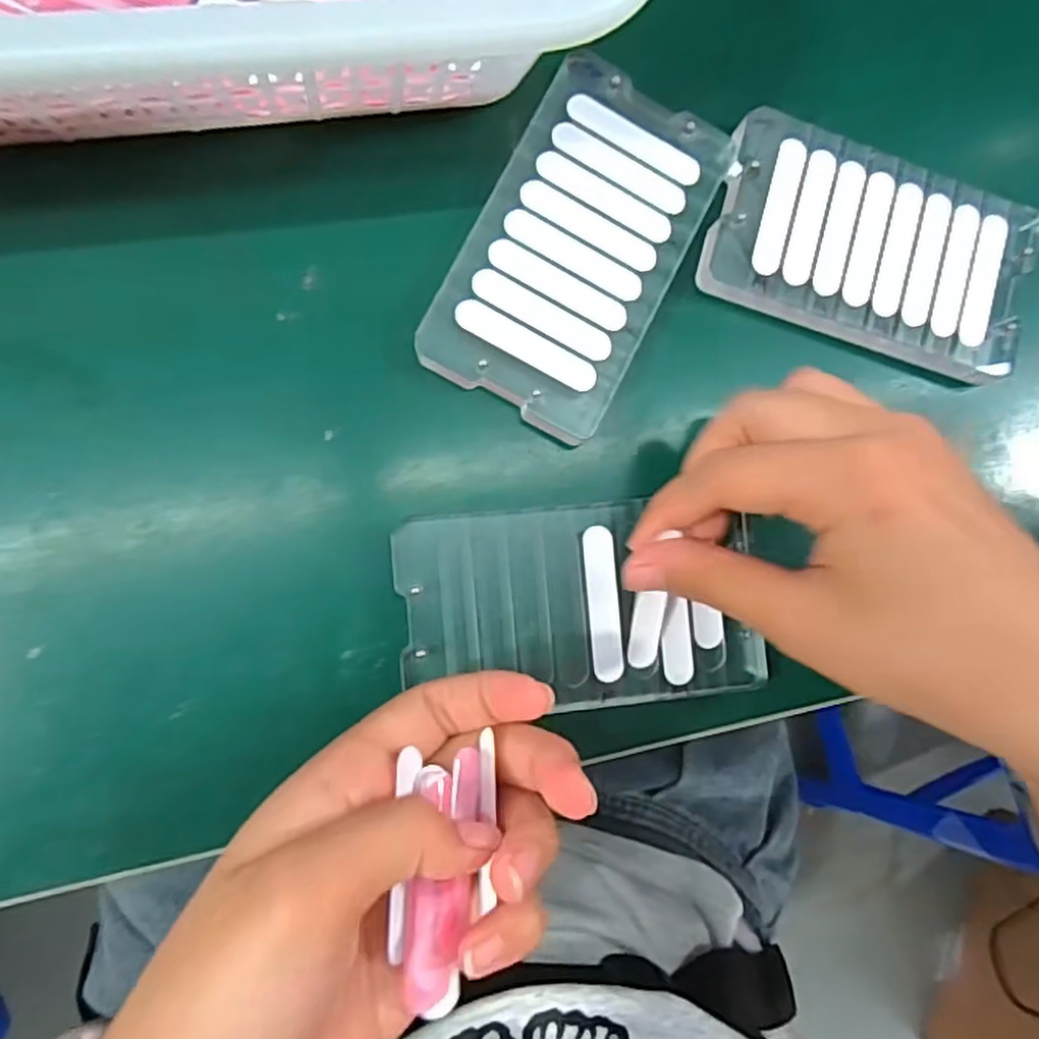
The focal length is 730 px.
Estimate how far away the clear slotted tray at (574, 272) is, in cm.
25.4
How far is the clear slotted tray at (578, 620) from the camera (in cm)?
24.3
